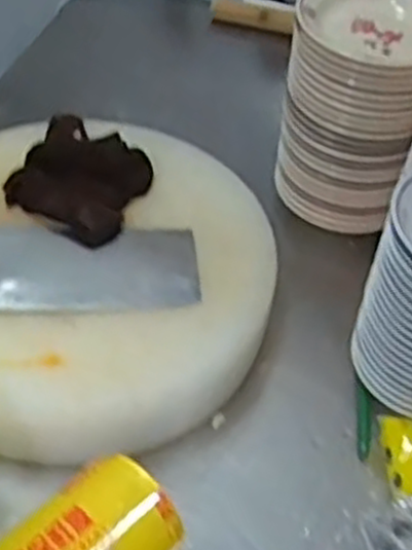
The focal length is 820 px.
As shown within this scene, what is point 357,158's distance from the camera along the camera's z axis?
2.588ft

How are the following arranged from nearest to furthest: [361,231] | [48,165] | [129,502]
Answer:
[129,502] < [48,165] < [361,231]

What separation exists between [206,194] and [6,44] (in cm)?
76.6

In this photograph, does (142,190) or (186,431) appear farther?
(142,190)

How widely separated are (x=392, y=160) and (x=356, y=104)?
0.083 metres

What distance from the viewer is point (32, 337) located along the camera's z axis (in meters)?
0.673

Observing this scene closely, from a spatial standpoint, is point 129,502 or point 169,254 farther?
point 169,254

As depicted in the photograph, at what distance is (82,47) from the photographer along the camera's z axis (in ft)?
3.930

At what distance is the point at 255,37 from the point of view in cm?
114.0

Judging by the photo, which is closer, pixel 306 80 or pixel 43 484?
pixel 43 484

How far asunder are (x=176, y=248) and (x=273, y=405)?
0.168m

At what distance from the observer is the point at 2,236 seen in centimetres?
73.4

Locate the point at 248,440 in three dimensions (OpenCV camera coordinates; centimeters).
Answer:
(3.6, 14.3, 71.2)

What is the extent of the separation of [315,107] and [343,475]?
329mm

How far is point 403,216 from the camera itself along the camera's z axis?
0.611 m

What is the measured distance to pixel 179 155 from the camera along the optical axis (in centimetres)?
83.0

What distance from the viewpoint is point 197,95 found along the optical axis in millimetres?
1210

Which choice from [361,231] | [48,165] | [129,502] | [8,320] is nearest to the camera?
[129,502]

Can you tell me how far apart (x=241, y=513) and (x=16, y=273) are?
27.8 centimetres

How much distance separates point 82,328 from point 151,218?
140 millimetres

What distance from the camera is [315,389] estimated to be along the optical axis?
755 mm

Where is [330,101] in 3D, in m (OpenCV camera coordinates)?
(0.112, -0.156, 0.742)

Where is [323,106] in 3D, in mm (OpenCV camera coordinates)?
(107, -153, 752)
